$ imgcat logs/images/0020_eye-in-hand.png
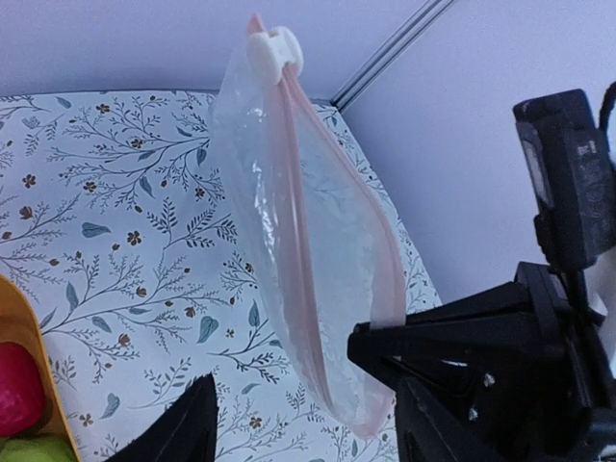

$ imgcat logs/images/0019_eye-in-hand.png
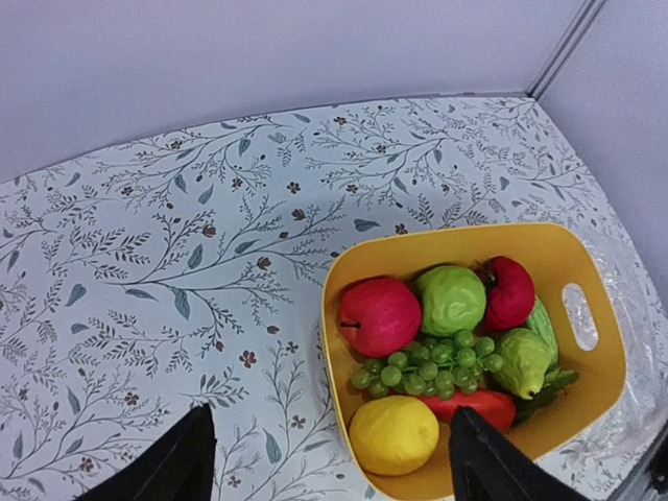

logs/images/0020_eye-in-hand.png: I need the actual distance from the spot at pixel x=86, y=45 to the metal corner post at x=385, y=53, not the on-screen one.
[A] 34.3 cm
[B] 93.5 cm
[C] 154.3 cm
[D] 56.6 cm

D

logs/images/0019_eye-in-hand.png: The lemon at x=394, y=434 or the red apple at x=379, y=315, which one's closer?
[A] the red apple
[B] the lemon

B

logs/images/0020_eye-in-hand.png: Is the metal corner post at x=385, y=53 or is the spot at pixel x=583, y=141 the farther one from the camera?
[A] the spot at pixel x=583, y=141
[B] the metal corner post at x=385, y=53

B

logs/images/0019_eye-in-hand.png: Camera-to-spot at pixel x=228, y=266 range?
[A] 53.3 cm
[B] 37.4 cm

B

